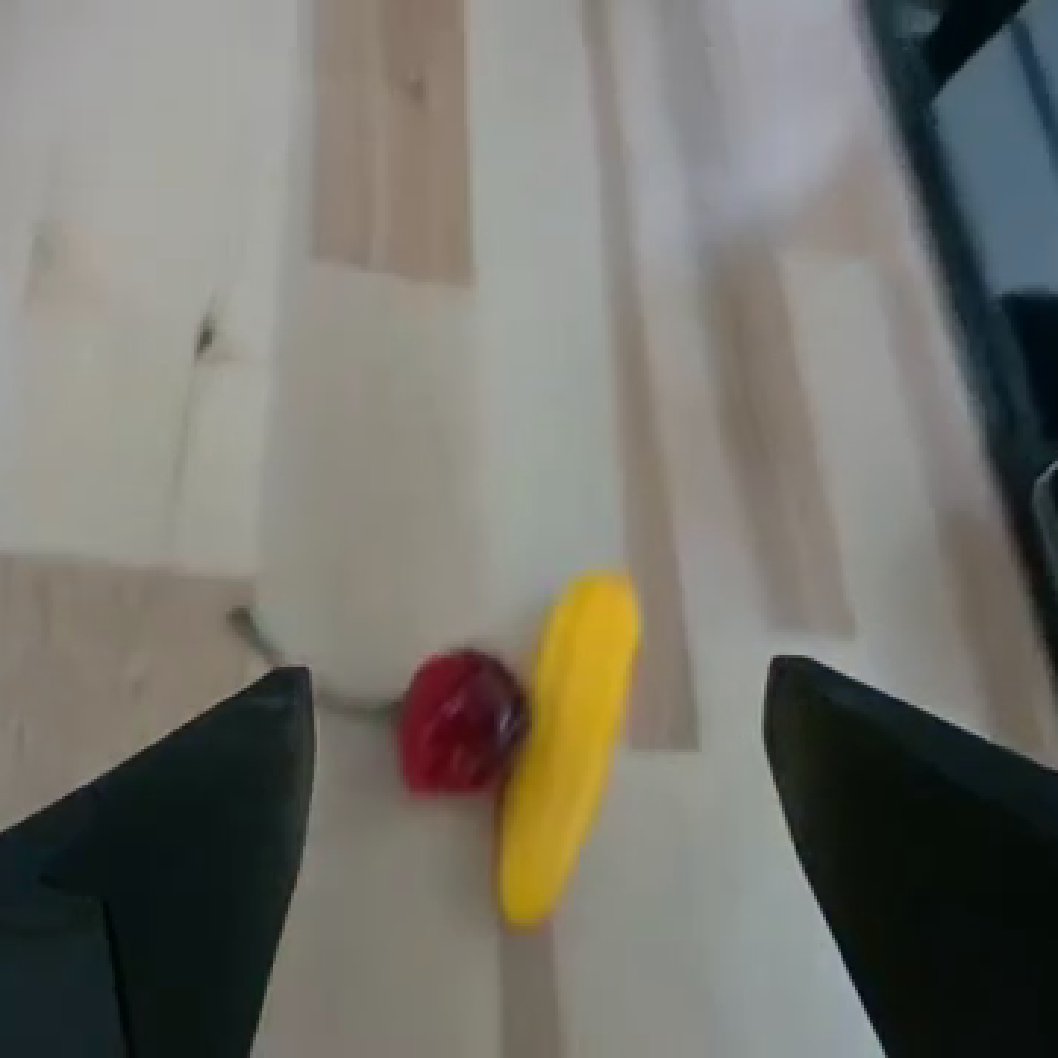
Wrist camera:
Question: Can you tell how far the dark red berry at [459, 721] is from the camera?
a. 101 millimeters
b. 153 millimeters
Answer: b. 153 millimeters

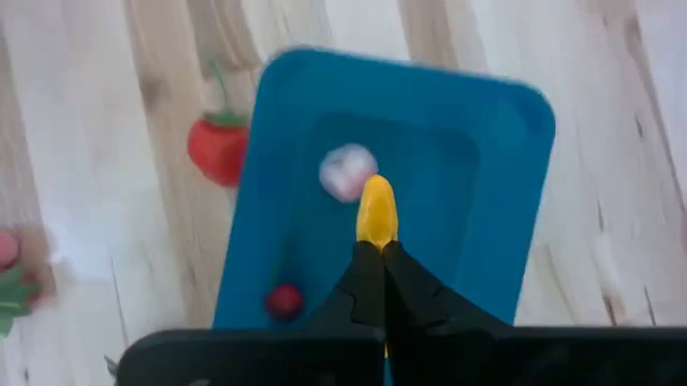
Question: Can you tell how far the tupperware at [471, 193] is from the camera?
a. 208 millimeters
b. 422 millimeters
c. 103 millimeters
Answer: a. 208 millimeters

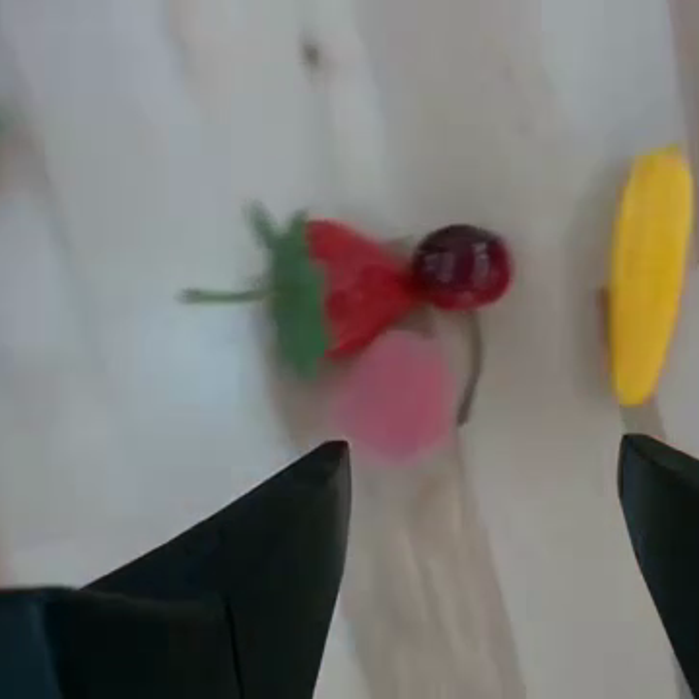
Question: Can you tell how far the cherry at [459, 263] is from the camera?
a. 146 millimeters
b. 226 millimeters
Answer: a. 146 millimeters

